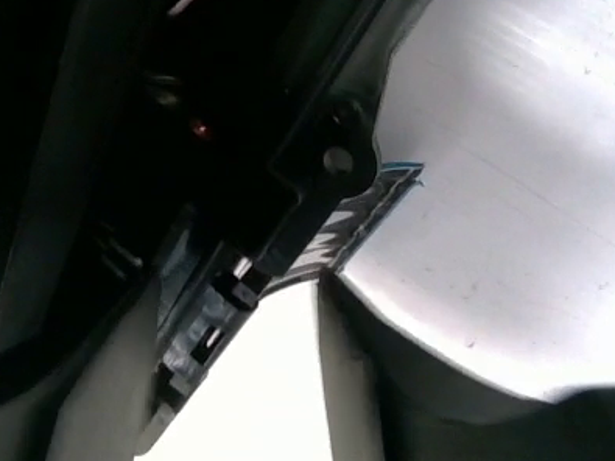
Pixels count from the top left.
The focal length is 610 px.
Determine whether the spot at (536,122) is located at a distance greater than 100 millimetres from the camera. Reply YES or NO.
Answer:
YES
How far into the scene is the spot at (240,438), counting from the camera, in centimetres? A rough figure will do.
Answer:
36 centimetres
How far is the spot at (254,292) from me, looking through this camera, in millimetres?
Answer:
149 millimetres
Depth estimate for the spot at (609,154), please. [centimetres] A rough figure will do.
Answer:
20 centimetres
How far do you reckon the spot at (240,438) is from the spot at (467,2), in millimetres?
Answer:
268 millimetres
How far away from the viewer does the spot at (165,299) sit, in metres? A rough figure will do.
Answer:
0.15 metres
